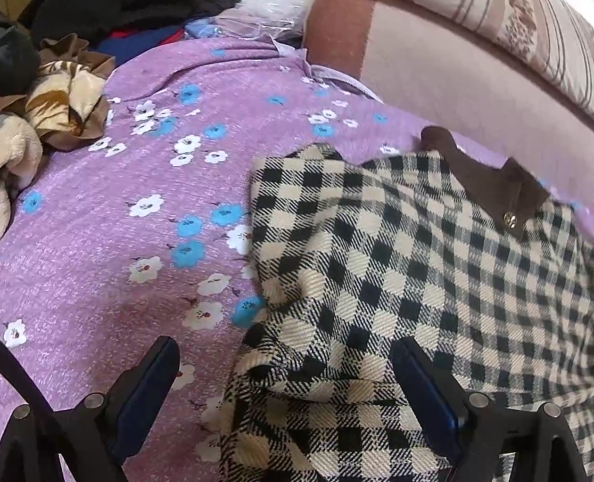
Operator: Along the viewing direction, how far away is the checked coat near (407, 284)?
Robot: 167 mm.
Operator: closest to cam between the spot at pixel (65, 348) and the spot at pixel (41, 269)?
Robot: The spot at pixel (65, 348).
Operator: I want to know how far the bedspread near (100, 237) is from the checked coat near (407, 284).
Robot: 213 mm.
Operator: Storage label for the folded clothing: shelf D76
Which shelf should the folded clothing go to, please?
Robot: Shelf D76
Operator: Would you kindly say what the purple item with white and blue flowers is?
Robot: It is a flowered cloth, such as a bedspread, covering the surface.
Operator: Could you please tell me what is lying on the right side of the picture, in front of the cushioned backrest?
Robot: It is a checked garment with a brown collar.
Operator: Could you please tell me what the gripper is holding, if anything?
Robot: The gripper doesn't appear to be holding anything.
